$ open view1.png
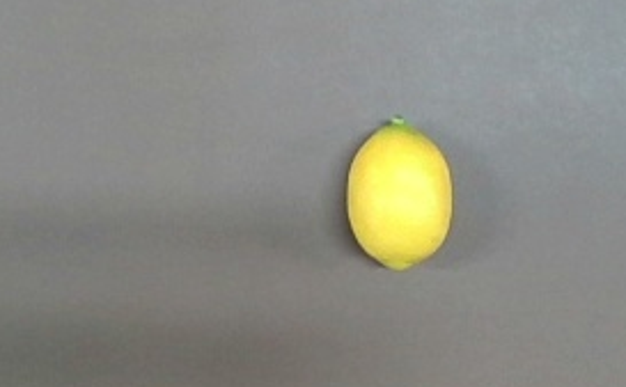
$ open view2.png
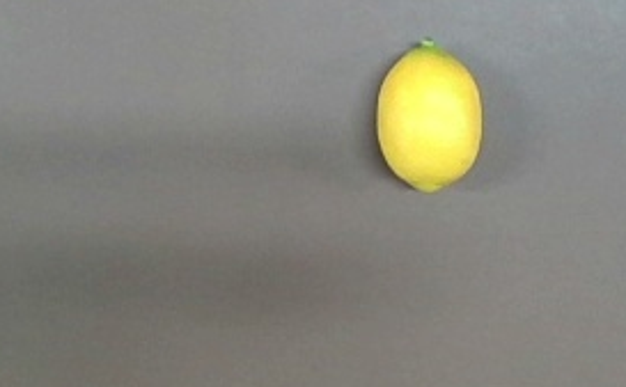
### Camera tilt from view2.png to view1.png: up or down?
up

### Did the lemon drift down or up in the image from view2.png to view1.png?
down

